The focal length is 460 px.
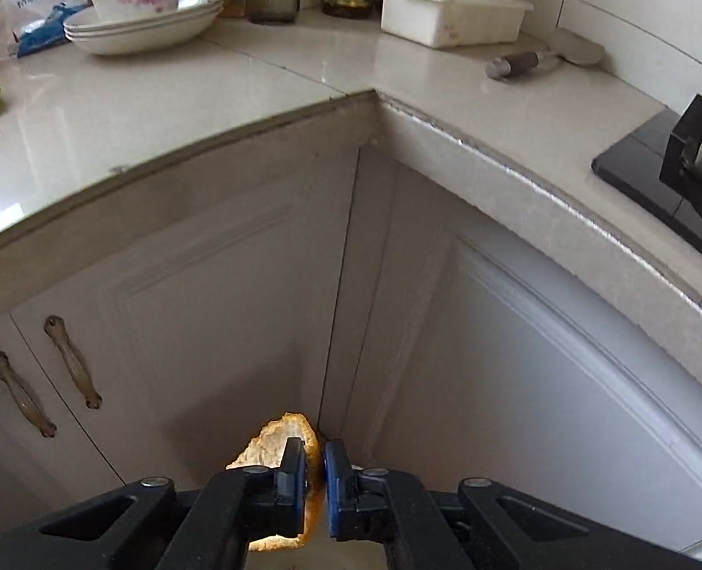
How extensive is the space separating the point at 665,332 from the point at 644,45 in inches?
23.59

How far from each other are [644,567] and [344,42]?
52.4cm

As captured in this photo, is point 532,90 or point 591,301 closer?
point 591,301

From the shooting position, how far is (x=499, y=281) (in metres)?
0.425

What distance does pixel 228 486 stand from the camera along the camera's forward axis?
86 mm

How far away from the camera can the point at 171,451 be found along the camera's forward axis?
0.581 m

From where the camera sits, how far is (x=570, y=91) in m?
0.481

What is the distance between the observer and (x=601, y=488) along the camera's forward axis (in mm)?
414

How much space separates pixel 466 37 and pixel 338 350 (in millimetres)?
500

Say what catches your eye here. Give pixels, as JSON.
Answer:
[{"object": "orange peel", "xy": [278, 436]}]

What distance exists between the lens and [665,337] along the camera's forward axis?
269 mm

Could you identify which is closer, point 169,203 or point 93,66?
point 169,203

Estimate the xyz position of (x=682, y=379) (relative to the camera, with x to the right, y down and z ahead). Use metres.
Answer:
(0.272, 0.066, 0.301)

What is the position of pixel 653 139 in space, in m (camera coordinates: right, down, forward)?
(0.326, -0.166, 0.406)

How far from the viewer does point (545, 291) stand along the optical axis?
15.28 inches

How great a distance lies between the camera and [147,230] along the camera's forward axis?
0.283 metres

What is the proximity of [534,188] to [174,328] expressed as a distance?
358 millimetres
